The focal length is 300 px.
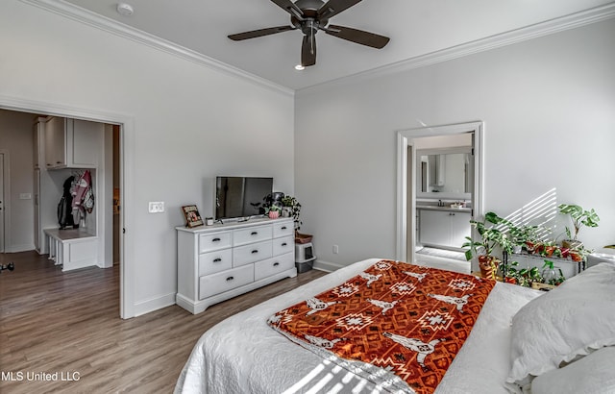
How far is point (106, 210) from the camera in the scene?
188 inches

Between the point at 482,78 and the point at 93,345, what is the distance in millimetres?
4617

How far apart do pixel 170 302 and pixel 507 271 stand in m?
3.67

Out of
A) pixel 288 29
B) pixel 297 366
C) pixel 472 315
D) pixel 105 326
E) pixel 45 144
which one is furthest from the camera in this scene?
pixel 45 144

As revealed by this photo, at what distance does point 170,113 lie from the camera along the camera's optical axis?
335 centimetres

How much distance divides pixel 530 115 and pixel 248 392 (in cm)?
352

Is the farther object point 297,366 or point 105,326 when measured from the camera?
point 105,326

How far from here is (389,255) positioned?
4000 millimetres

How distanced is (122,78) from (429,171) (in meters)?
5.47

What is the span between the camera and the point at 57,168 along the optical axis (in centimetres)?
519

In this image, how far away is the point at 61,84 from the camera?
8.41 feet

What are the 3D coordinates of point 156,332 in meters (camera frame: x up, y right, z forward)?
(-1.26, -1.40, 2.74)

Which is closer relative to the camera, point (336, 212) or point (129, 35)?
point (129, 35)

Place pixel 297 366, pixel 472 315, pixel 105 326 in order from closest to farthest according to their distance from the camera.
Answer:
1. pixel 297 366
2. pixel 472 315
3. pixel 105 326

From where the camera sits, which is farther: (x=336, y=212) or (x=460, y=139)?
(x=460, y=139)

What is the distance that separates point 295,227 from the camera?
4.80 meters

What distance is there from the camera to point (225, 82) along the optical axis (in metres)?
3.92

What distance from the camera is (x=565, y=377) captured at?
2.88 feet

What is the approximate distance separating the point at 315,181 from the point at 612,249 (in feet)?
11.2

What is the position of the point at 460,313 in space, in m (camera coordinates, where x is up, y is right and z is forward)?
(-0.62, 0.82, 1.58)

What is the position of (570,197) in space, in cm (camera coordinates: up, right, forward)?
(0, 253, 285)

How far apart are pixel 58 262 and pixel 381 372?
5.74 metres

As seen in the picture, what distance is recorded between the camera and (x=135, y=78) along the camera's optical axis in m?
3.04
